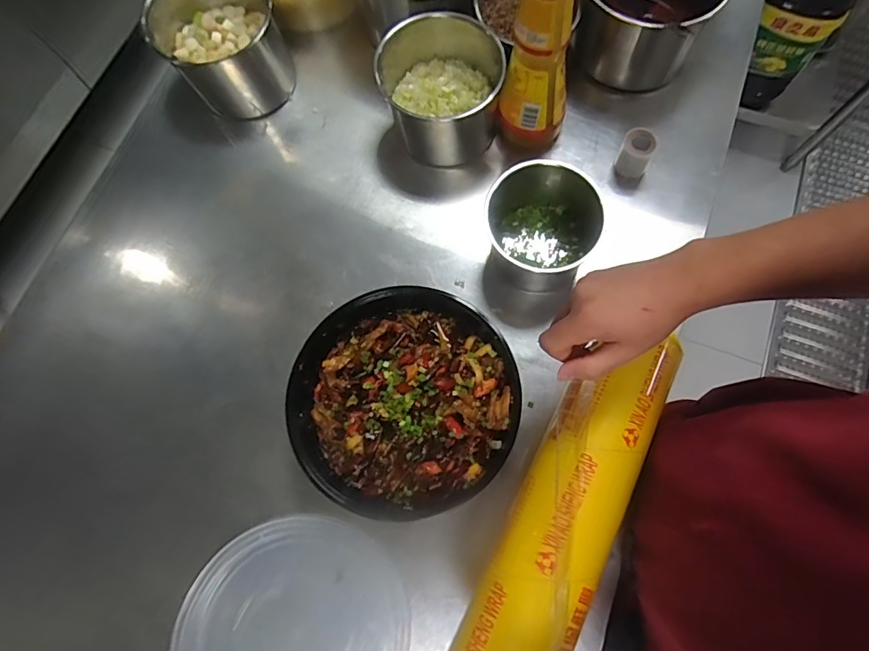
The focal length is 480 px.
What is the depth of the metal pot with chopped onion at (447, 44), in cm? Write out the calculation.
Edge pixels: (440, 12), (440, 168)
Physical size ≈ 20.3 cm
Apparent size = 168 - 12 = 156 px
Depth = focal length * physical size / apparent size = 480 * 20.3 / 156 = 62.5 cm
